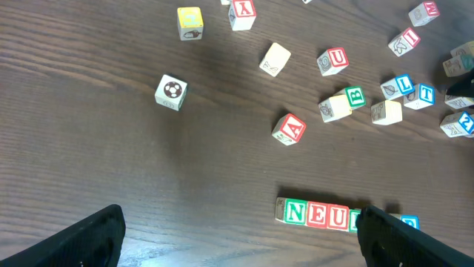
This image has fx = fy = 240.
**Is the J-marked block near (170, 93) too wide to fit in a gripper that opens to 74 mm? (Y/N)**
N

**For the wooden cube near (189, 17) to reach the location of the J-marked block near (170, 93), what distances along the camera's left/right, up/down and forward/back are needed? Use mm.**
17 mm to the left, then 105 mm down, then 27 mm back

